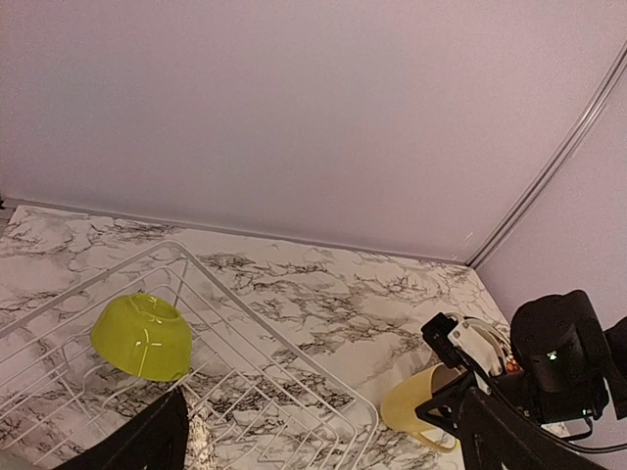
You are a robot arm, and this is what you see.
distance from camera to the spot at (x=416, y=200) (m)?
0.698 metres.
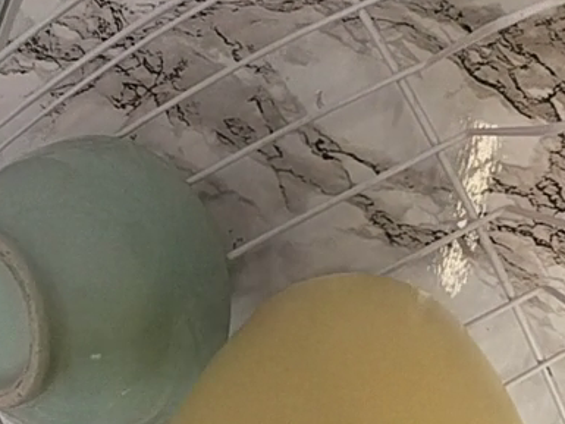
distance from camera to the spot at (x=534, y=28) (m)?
0.184 metres.
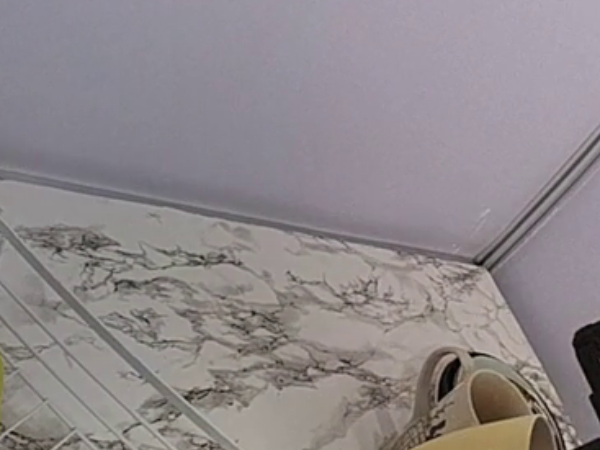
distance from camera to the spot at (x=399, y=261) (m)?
0.796 metres.
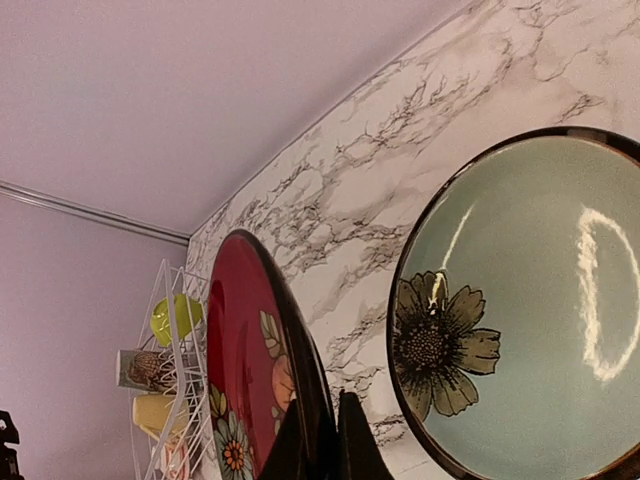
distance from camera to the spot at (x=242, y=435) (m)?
0.166 metres.
